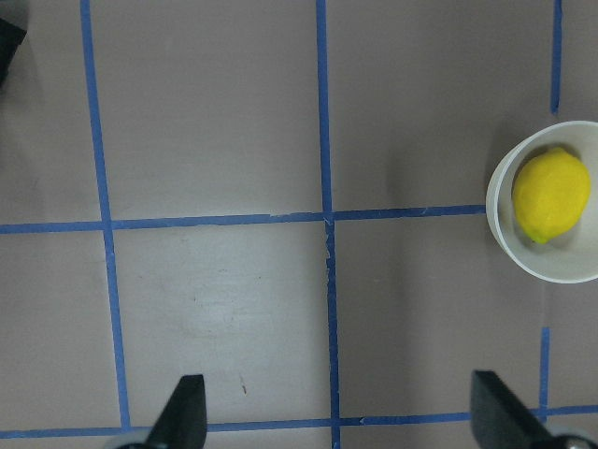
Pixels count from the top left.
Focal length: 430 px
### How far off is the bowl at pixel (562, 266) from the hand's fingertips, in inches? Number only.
14.5

